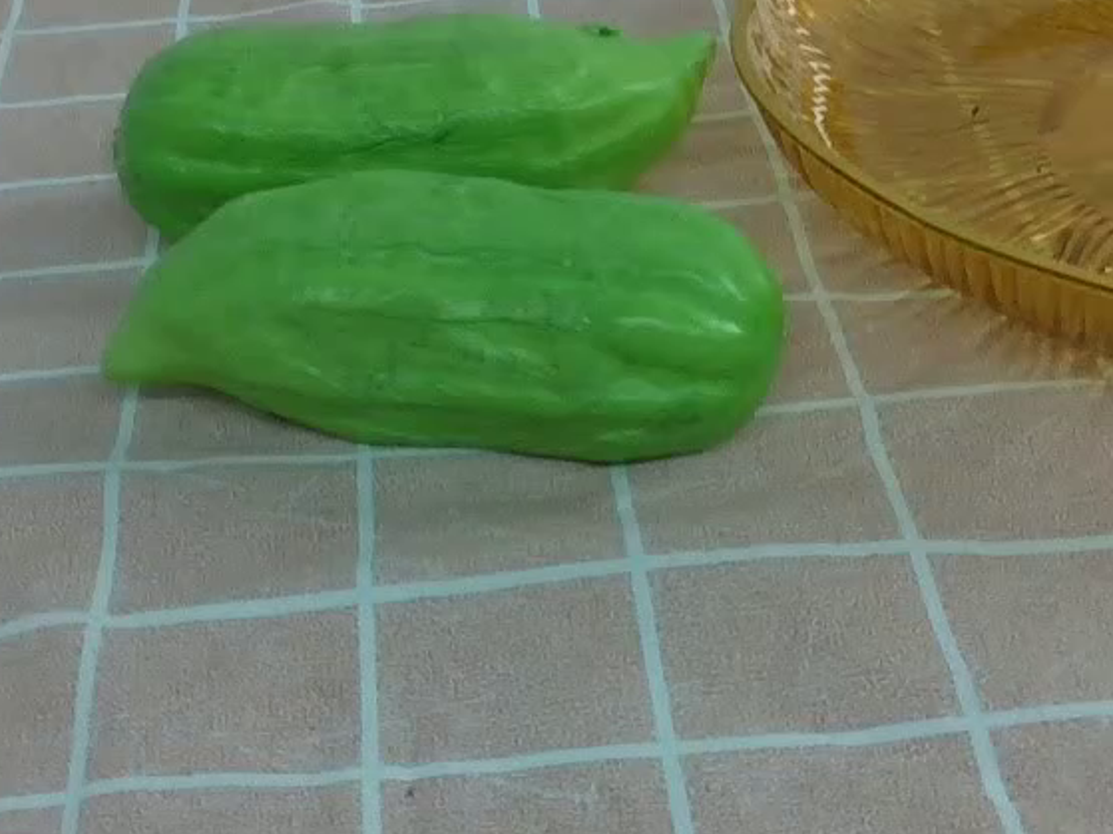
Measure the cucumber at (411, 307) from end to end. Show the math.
Physical size ~ 12.3 cm
Endpoints: (140, 285), (783, 339)
Size in pixels = sqrt((783 - 140)**2 + (339 - 285)**2) = 645 px
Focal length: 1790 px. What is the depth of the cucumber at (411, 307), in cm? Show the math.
Distance = focal length * physical size / size in pixels = 1790 * 12.3 / 645 = 34.1 cm
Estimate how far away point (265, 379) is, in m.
0.335
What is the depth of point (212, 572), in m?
0.323
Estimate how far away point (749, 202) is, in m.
0.398
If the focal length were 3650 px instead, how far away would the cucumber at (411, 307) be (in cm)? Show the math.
Distance = focal length * physical size / size in pixels = 3650 * 12.3 / 645 = 69.6 cm
